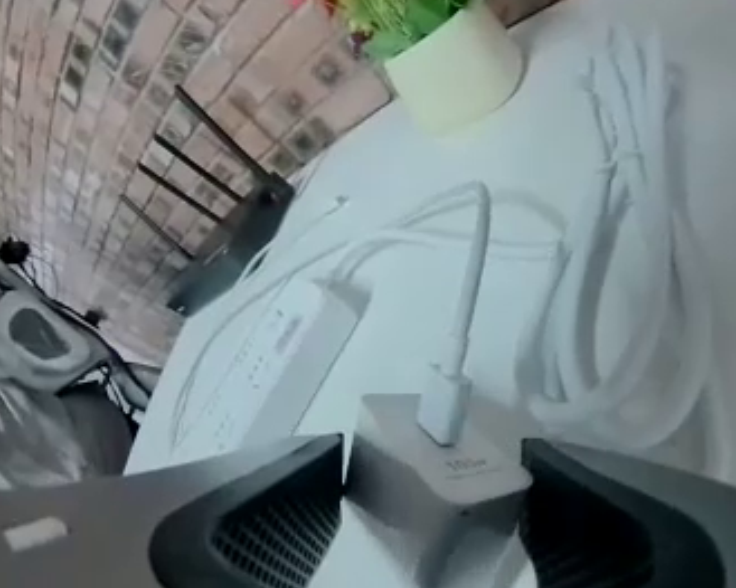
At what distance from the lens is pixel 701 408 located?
0.062 m

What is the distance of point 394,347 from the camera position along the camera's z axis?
0.170m

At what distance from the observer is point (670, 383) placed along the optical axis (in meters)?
0.071

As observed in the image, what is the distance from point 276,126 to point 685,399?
0.577 m

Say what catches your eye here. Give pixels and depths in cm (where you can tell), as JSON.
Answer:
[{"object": "thin white cable", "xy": [473, 238]}, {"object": "charger", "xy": [441, 486], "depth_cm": 6.9}]

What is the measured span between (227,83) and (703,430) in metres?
0.613

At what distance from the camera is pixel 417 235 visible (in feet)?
0.683

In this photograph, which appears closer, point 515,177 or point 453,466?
point 453,466

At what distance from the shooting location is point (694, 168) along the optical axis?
9.1 cm

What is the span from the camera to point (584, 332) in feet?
0.325

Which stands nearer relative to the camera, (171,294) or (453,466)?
(453,466)

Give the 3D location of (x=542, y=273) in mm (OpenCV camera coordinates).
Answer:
(72, -8, 127)

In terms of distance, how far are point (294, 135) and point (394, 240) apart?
1.258 feet

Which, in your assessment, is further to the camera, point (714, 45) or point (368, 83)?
point (368, 83)

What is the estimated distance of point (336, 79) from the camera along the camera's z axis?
41.9 centimetres

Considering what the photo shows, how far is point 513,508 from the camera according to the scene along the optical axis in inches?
2.73

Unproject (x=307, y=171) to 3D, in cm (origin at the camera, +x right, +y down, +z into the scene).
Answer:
(-9.8, -19.1, 51.7)

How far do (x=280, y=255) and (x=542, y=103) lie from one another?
0.295 metres
